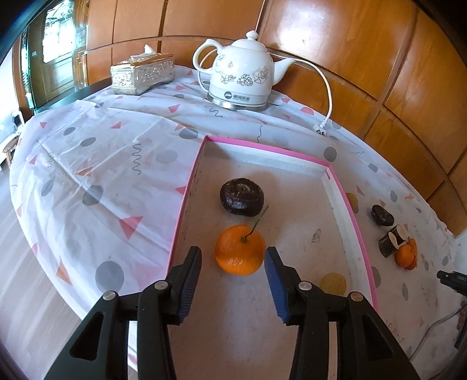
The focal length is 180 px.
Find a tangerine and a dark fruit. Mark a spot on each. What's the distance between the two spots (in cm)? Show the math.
Tangerine: pixel (240, 256), depth ≈ 12.6 cm
Dark fruit: pixel (242, 197), depth ≈ 17.1 cm
Offset across the image ≈ 4.4 cm
Depth offset = 17.1 − 12.6 = 4.5 cm
Total distance = √(offset across the image² + depth offset²) = √(4.4² + 4.5²) = 6.3 cm
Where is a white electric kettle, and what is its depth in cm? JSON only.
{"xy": [244, 73], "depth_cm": 29.9}
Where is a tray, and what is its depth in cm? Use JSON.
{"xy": [232, 334], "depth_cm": 11.2}
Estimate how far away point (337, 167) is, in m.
0.30
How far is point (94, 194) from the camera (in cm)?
16.4
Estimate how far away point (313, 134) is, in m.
0.31
